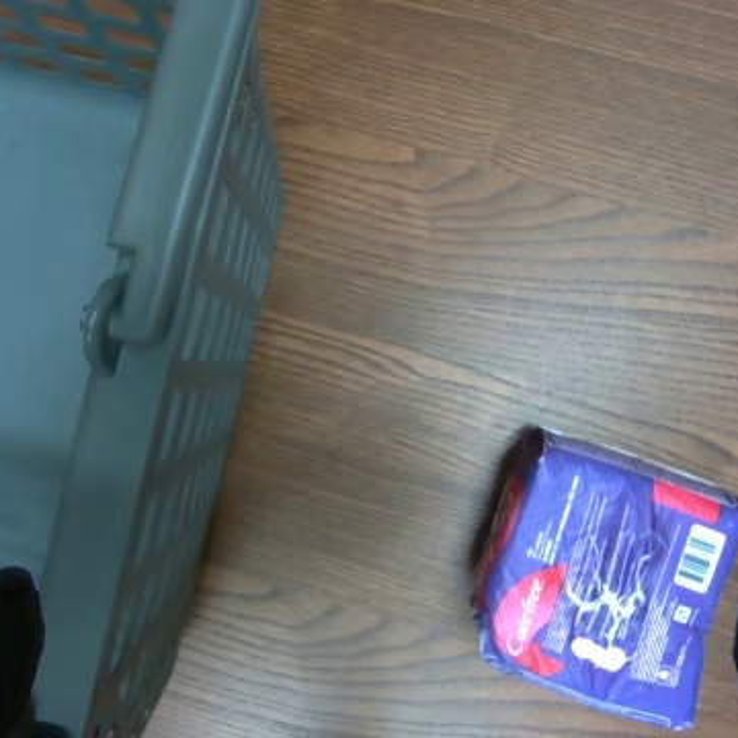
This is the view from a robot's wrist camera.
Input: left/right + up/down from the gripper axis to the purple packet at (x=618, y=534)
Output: right by 12.6 cm; down by 15.7 cm
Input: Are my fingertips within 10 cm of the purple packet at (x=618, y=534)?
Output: no
